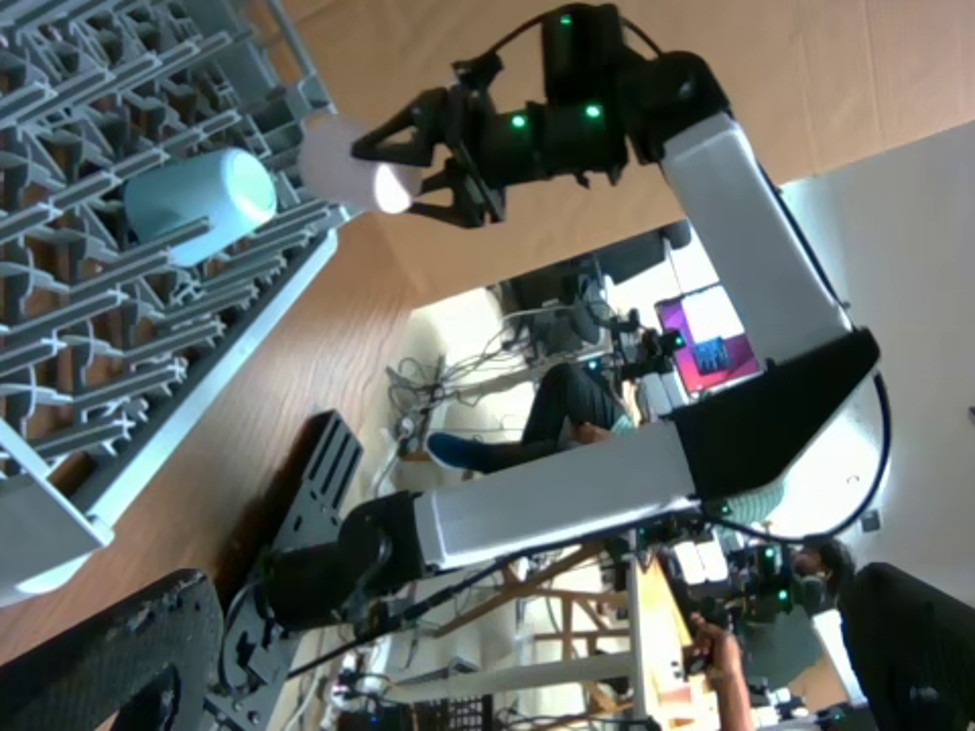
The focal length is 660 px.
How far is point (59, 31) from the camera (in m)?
0.48
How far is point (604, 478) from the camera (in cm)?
45.0
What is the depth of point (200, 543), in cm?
49.2
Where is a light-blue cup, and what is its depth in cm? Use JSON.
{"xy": [214, 185], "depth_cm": 46.5}
